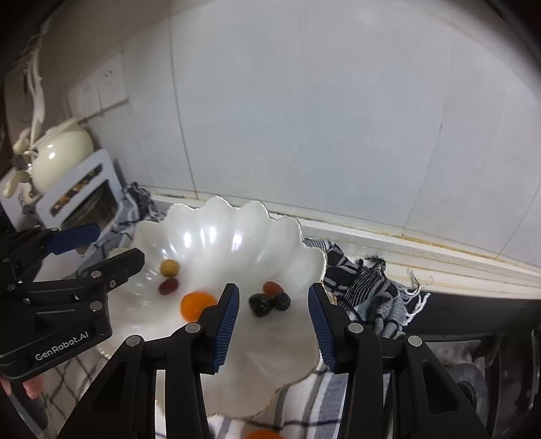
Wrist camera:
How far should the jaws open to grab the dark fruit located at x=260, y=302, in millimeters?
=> 25 mm
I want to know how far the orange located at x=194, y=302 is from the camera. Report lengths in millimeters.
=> 203 mm
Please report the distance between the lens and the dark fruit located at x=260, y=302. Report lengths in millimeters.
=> 225 mm
